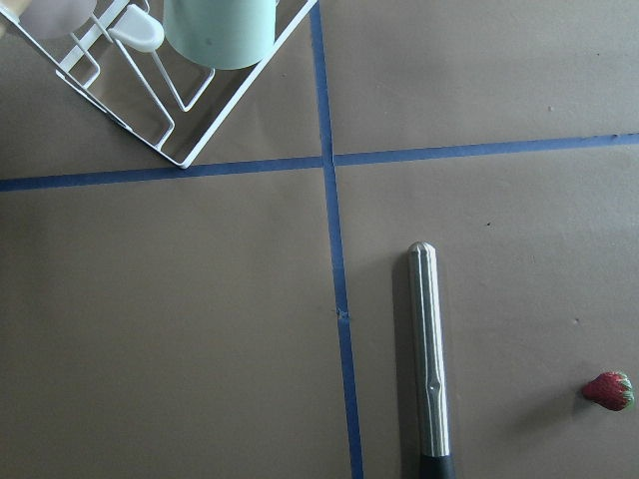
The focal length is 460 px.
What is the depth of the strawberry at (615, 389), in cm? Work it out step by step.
True size: about 3.3 cm
Edges: (592, 400), (630, 383)
Size in pixels = sqrt((630 - 592)^2 + (400 - 383)^2) = 42 px
Depth = focal length * true size / size in pixels = 460 * 3.3 / 42 = 36.1 cm
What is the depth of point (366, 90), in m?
0.408
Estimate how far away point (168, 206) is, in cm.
38.9
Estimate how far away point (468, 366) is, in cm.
39.8
